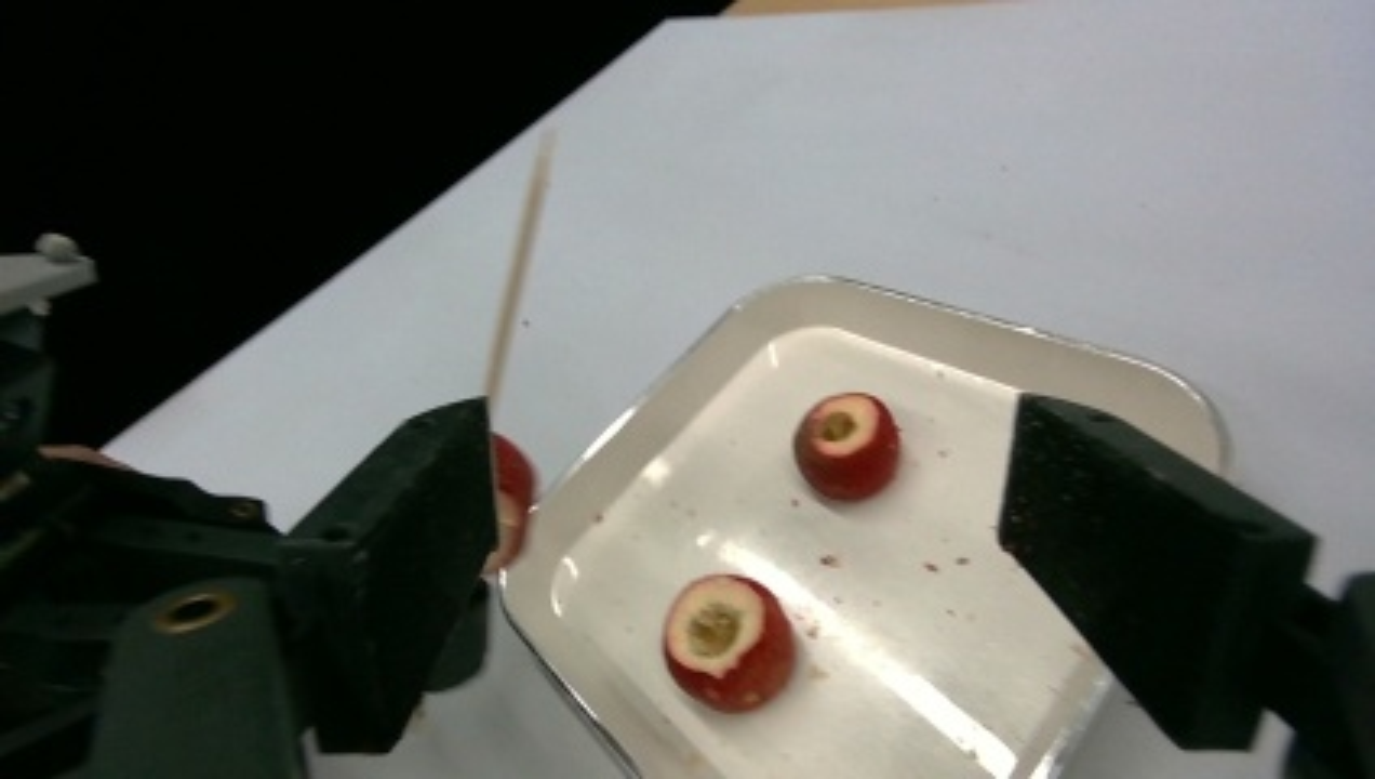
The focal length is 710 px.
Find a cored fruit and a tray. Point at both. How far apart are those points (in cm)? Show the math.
Cored fruit: pixel (728, 628), depth ≈ 16.5 cm
Tray: pixel (951, 680), depth ≈ 15.5 cm
Offset in the image plane ≈ 4.9 cm
Depth offset = 16.5 - 15.5 = 1.0 cm
Distance = sqrt(offset in the image plane^2 + depth offset^2) = sqrt(4.9^2 + 1.0^2) = 5.0 cm
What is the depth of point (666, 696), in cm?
17.9
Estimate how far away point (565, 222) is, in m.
0.398
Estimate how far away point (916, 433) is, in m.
0.202
